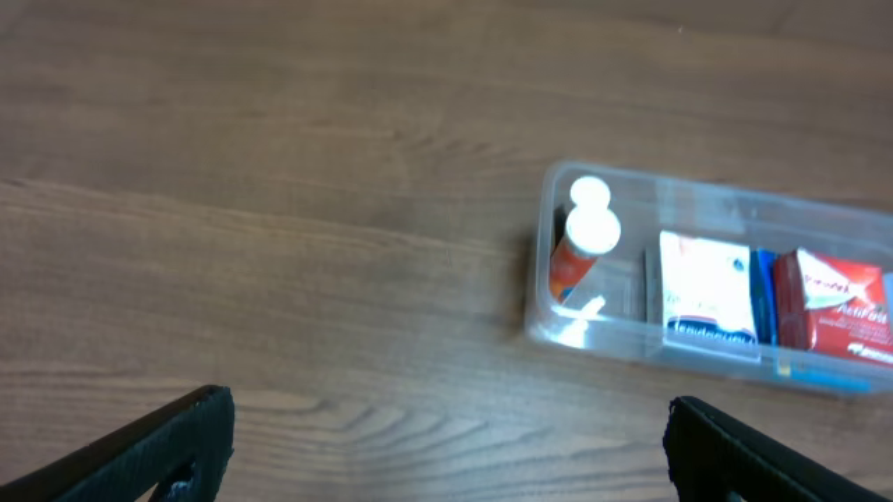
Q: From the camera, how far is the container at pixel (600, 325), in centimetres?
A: 31.3 centimetres.
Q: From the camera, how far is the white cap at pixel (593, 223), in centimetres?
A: 28.6 centimetres.
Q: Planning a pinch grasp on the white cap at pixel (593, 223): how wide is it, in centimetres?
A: 3.4 centimetres.
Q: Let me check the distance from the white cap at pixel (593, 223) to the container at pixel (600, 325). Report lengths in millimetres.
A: 75 millimetres.
